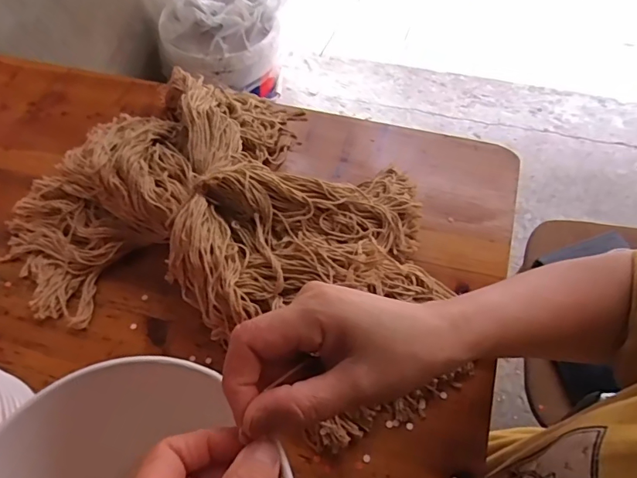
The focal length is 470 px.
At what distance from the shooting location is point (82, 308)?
412 mm

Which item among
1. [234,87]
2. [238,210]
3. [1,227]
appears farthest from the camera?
[234,87]

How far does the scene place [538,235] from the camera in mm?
770

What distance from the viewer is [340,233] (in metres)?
0.404

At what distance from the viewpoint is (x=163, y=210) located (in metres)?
0.402

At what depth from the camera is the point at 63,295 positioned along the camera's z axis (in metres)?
0.417

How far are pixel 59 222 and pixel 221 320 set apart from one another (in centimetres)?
21.2

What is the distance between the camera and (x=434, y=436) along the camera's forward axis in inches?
13.67

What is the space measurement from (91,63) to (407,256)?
0.970 m

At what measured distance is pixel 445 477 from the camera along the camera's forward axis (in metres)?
0.332

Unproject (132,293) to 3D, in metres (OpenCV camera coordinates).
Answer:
(-0.169, 0.050, 0.425)

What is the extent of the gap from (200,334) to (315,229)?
0.133 metres

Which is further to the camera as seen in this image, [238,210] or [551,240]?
[551,240]

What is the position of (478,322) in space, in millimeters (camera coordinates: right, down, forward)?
(93, 49, 270)

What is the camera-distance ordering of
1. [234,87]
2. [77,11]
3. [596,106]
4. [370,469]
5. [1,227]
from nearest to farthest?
[370,469], [1,227], [77,11], [234,87], [596,106]

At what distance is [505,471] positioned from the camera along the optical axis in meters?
0.309

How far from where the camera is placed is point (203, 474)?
226 mm

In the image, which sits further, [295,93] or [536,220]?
[295,93]

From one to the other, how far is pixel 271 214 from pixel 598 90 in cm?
251.1

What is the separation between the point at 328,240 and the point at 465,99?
1.290m

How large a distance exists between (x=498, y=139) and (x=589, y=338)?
1232mm

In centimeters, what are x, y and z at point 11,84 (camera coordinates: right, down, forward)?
(-39.0, -19.6, 59.6)
